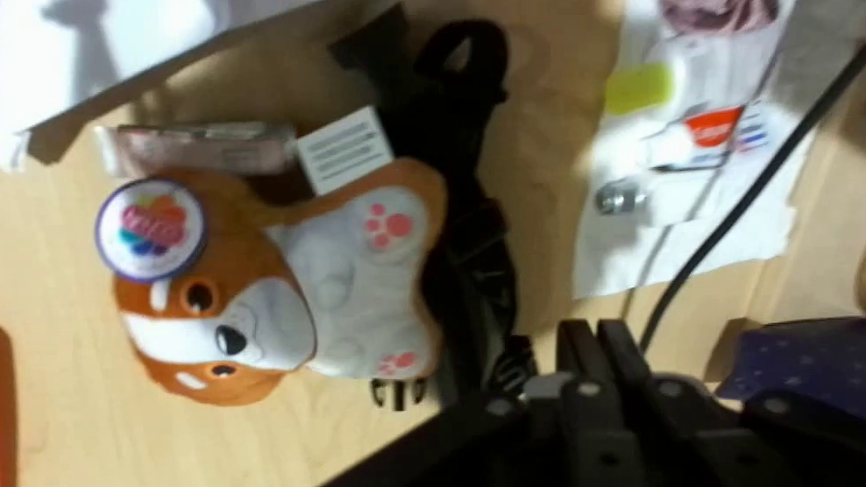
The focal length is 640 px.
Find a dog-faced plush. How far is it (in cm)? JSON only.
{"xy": [294, 294], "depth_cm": 24.1}
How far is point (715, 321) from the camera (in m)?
0.480
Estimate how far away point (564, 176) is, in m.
0.349
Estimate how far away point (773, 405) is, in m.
0.122
